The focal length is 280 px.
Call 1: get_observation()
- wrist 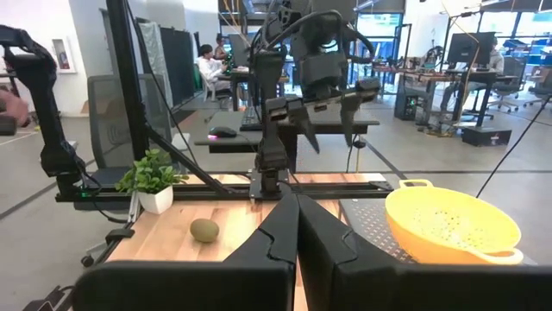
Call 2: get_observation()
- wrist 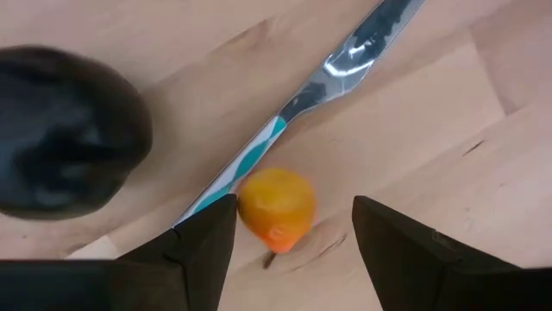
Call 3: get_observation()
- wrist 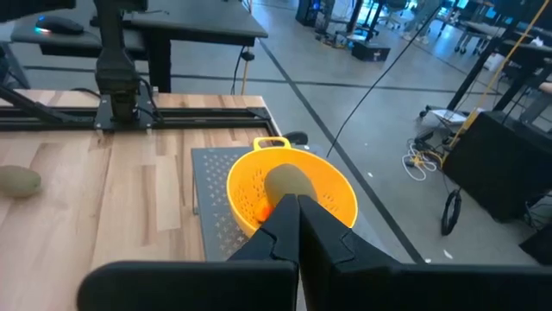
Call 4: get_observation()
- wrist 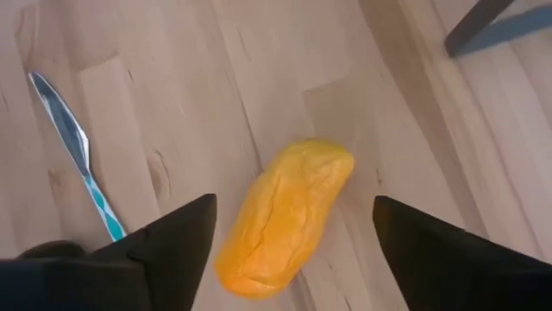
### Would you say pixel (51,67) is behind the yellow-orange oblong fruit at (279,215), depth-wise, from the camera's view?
Yes.

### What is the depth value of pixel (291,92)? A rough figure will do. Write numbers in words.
Twenty-two centimetres.

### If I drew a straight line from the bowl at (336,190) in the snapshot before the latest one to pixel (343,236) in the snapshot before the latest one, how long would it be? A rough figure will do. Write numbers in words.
Thirty centimetres.

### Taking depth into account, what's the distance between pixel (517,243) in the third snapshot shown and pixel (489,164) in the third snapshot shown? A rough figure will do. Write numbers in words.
Fifty-six centimetres.

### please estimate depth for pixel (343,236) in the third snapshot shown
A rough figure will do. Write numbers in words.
Seven centimetres.

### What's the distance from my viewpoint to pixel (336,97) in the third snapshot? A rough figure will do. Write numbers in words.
Three hundred eleven centimetres.

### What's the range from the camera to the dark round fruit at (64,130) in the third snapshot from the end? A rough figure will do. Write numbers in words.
Eight centimetres.

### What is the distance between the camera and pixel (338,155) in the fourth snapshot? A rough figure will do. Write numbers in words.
Nineteen centimetres.

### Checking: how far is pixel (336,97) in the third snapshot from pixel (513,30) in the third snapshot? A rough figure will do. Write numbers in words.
One hundred fifty-six centimetres.

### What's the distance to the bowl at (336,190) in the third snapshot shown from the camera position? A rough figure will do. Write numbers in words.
Thirty-six centimetres.

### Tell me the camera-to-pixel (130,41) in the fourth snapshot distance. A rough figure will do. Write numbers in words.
Twenty-four centimetres.

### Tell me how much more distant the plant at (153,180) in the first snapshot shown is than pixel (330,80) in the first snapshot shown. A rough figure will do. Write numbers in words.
Thirty-one centimetres.

